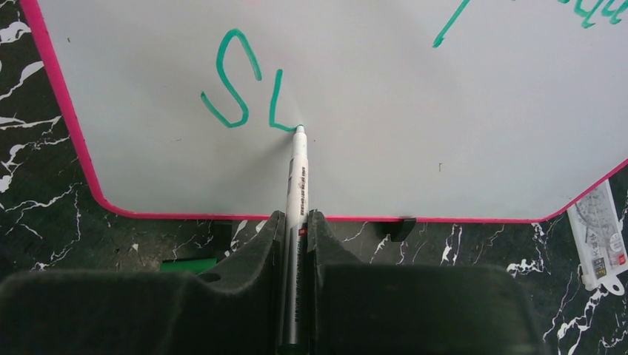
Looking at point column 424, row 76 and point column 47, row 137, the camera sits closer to point column 424, row 76.
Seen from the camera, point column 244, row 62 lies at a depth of 156 mm.
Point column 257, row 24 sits 144 mm from the camera.
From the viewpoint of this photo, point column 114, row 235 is 243 mm away.
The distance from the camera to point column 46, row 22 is 129 mm.
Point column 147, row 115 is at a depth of 168 mm.
